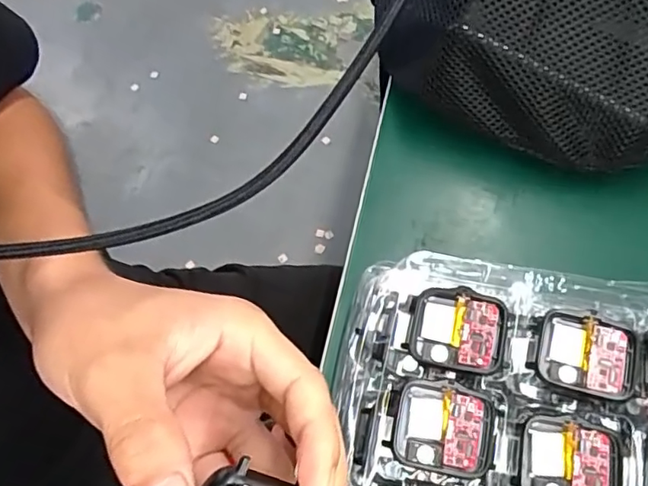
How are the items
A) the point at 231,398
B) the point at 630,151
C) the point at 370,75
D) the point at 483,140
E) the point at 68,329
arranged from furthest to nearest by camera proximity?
the point at 370,75 > the point at 483,140 > the point at 630,151 > the point at 231,398 > the point at 68,329

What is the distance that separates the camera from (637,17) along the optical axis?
0.30 m

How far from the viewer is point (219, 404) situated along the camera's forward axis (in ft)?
0.79

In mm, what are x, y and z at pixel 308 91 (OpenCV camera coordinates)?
(-32, -325, 1217)

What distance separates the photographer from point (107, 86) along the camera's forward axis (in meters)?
1.27

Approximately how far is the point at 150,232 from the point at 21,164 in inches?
7.01

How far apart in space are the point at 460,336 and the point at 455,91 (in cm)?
16.5

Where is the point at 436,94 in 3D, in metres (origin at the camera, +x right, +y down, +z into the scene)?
(0.073, -0.095, 0.358)

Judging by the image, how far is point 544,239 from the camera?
14.03 inches

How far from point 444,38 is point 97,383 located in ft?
0.87

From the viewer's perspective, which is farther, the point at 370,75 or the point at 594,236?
the point at 370,75

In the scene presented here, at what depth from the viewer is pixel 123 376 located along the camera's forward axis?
19.9 cm

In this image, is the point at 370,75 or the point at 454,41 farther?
the point at 370,75

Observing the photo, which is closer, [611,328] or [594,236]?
[611,328]

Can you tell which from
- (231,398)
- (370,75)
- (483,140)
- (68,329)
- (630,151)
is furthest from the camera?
(370,75)

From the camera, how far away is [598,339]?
0.831 ft

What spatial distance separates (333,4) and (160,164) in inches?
21.24

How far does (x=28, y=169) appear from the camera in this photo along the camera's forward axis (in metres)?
0.34

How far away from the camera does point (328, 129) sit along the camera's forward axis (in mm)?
1183

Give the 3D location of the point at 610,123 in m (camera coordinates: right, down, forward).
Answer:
(0.167, -0.070, 0.320)

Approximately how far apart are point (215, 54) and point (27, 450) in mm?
1098

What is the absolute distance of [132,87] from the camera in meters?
1.27

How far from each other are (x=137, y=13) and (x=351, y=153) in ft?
2.06
